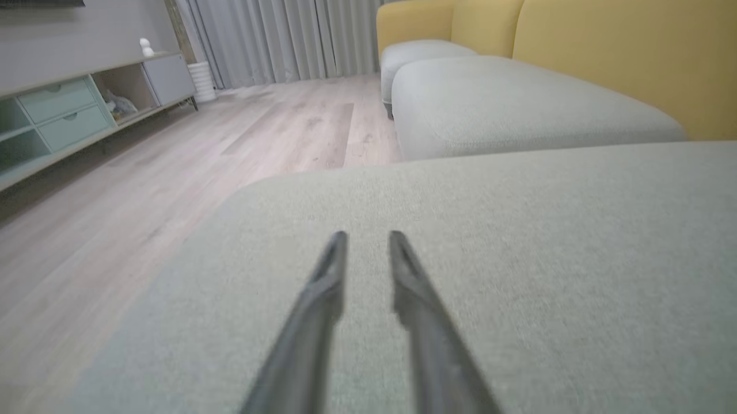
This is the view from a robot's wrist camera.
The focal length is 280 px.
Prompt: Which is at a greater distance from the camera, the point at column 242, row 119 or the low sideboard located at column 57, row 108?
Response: the point at column 242, row 119

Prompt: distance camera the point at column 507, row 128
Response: 57.5 cm

